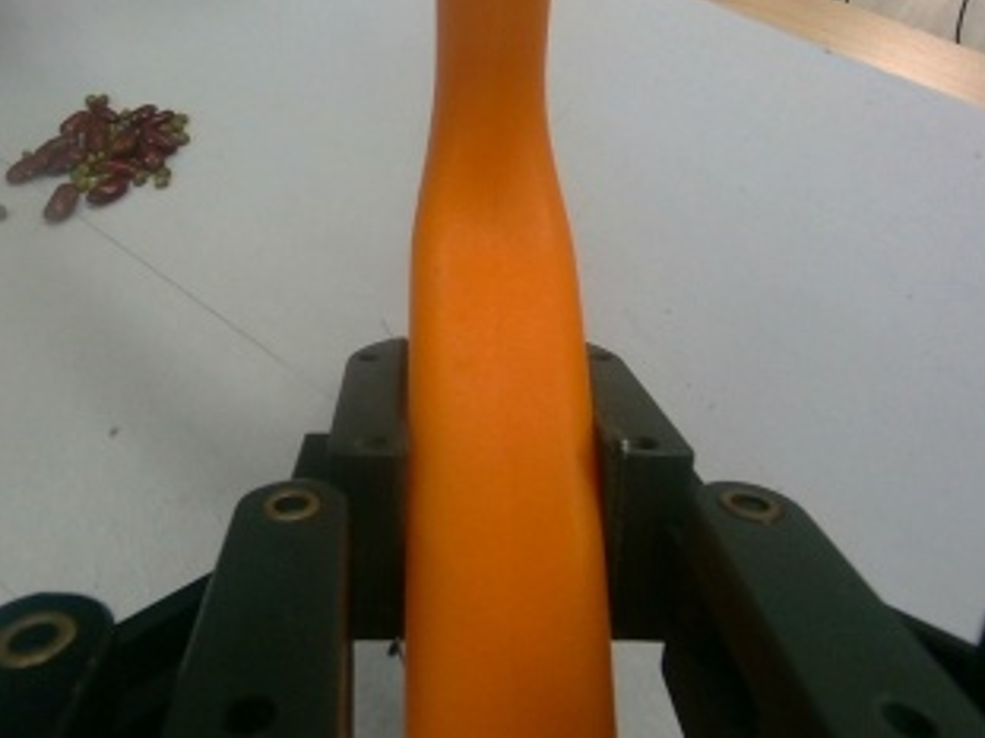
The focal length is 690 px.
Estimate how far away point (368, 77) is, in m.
0.295
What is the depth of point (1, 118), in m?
0.264
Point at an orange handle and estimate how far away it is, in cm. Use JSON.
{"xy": [508, 609], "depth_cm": 7.3}
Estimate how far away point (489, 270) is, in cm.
9.6
